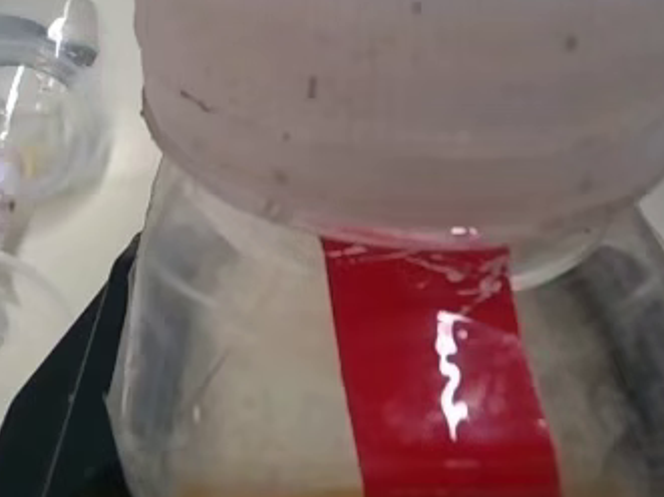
From the camera's viewpoint, the farther of the surface at (93, 393) and the surface at (105, 137) is the surface at (105, 137).
From the viewpoint of this photo, the surface at (75, 339) is 7.0 cm away.
The surface at (73, 157) and the surface at (73, 431) sit about 25.4 cm from each other.
From the surface at (75, 339) to the surface at (105, 137) it is 29.2 cm.
The distance between the lens and the surface at (73, 431) is 6.5 cm.
The range from the camera to the surface at (131, 457) is 6.5 cm.
